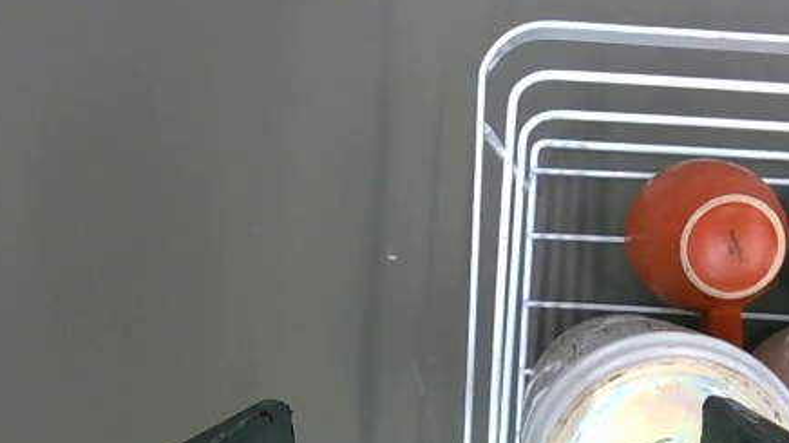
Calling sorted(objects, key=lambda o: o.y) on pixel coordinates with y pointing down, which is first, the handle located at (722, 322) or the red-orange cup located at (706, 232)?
The red-orange cup.
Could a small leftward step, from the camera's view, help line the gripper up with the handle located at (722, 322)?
No.
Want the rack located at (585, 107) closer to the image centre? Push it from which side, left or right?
Right.
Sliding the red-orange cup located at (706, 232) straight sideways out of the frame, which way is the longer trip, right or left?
Left.
